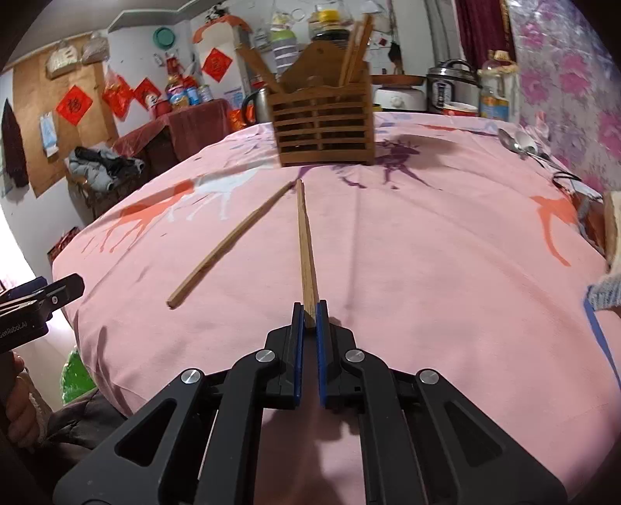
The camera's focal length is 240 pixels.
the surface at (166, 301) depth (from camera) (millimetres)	152
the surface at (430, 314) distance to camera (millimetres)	113
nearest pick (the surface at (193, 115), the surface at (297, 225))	surface at (297, 225)
